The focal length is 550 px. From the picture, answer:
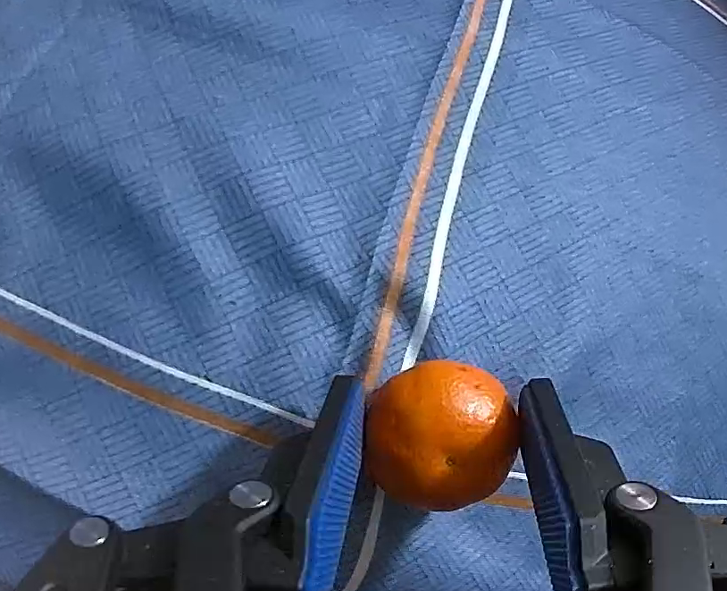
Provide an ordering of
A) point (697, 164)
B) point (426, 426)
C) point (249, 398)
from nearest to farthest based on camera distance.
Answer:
point (426, 426)
point (249, 398)
point (697, 164)

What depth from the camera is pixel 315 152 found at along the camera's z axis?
14.8cm

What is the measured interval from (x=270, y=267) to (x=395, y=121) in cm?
5.7

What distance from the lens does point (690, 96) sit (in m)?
0.18

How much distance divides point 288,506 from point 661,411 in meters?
0.14

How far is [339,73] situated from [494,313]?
83mm

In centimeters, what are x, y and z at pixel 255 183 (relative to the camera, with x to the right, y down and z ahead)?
(-2.9, -2.9, 14.2)

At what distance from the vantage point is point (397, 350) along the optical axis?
0.14 meters

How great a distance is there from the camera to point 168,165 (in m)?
0.14

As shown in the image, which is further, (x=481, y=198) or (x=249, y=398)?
(x=481, y=198)

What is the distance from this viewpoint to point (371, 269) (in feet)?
0.48

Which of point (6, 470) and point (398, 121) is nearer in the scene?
point (6, 470)

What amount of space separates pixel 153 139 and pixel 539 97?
0.400ft

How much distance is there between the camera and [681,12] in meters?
0.19

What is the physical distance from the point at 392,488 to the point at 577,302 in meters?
0.08

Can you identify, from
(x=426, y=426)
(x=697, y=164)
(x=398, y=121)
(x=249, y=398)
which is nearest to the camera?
(x=426, y=426)

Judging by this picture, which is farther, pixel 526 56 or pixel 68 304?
pixel 526 56

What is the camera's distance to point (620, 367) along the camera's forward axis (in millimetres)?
159

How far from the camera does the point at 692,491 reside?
0.16m

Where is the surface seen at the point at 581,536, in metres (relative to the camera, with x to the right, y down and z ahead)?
(0.030, 0.036, 0.070)

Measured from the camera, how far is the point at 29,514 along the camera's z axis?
4.56 inches

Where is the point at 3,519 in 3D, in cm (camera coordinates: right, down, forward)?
(-9.7, 6.0, 11.4)

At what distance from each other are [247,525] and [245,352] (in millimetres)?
65
